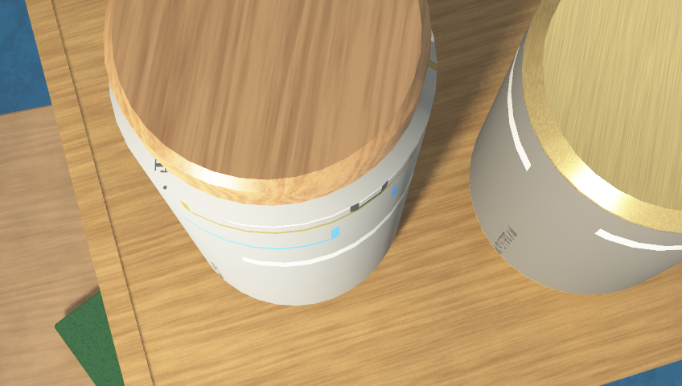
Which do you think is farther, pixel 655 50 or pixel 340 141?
pixel 655 50

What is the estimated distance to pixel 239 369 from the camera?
33.9cm

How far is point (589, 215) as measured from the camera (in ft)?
0.829

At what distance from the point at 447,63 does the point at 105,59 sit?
7.03 inches

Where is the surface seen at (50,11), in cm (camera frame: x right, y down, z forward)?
(-9.9, -6.2, 36.6)

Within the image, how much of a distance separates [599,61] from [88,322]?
765 mm

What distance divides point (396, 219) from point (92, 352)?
69.9cm

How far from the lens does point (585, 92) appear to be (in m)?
0.245

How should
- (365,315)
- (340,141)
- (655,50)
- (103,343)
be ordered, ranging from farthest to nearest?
(103,343) → (365,315) → (655,50) → (340,141)

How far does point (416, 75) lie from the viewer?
202 millimetres

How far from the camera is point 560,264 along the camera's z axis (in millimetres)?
307

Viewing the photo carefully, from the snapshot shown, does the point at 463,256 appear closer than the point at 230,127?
No

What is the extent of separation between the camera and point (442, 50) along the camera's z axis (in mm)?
364

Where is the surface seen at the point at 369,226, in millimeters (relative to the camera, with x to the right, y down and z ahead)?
(7, 8, 252)

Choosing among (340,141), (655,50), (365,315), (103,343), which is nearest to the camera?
(340,141)

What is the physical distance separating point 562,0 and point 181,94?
0.322ft

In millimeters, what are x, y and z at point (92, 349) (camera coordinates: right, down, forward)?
(-216, 136, 938)

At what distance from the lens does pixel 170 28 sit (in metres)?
0.204

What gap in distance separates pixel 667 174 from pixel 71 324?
0.776 m

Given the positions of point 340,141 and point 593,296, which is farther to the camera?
point 593,296

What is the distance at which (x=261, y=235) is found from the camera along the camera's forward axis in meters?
0.225

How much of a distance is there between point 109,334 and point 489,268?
2.140 ft

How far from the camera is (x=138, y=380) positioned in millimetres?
338
